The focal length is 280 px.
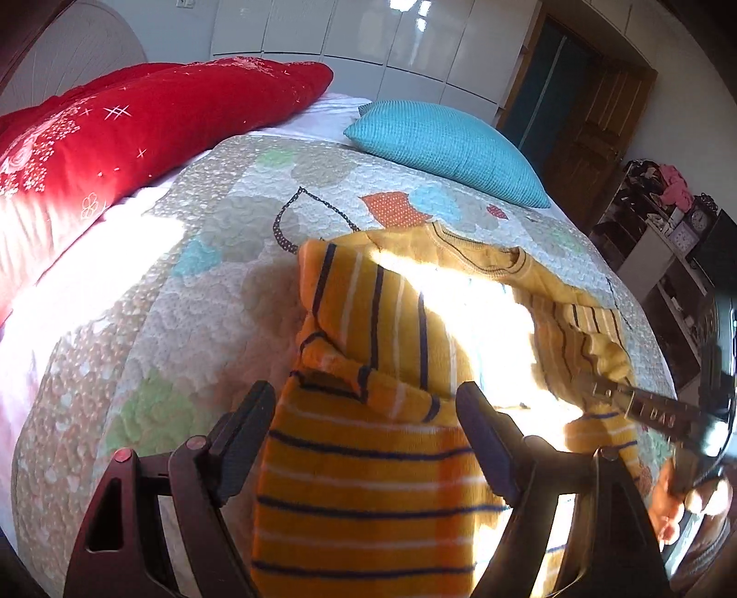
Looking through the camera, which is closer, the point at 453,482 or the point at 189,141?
the point at 453,482

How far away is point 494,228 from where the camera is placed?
40.9cm

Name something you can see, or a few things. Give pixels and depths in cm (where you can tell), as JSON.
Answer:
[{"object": "yellow sweater", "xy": [369, 465], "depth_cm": 15.4}, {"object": "teal pillow", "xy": [442, 143], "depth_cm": 43.4}, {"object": "quilted bed", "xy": [207, 285], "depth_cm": 21.9}, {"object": "wooden door", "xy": [594, 129]}, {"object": "long red pillow", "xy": [115, 138]}]

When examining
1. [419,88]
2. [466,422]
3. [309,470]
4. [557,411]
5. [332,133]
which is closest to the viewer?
[466,422]

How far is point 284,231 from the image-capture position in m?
0.295

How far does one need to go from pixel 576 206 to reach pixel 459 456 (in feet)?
9.380

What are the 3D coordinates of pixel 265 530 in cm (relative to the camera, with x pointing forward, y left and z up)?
(11.2, 5.5, -12.2)

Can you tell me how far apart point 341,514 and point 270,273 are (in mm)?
205

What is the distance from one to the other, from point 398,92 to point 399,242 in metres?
1.828

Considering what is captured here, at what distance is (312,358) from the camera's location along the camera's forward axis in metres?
0.175

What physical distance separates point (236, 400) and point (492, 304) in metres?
0.239

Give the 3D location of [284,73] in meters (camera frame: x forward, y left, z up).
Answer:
(0.548, 0.220, 0.637)

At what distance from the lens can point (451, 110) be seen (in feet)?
1.567

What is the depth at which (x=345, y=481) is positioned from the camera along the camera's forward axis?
0.475 feet

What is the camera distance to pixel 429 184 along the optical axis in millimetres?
436

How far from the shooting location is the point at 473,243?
34.9 centimetres

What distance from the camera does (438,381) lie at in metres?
0.184
